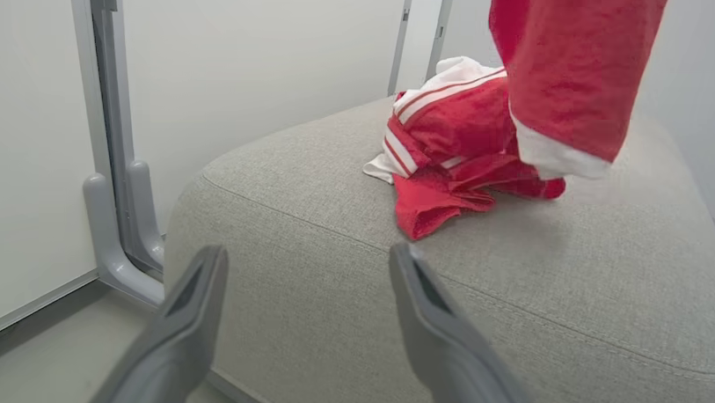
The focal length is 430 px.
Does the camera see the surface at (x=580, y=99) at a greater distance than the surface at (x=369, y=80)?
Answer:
no
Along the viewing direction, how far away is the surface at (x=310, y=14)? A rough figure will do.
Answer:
995 millimetres
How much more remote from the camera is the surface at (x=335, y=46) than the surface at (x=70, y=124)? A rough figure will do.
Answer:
571 millimetres
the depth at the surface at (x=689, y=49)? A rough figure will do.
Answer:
1181 millimetres
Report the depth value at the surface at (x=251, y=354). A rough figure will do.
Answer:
432 millimetres
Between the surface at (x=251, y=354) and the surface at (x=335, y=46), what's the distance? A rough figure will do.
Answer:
905 millimetres
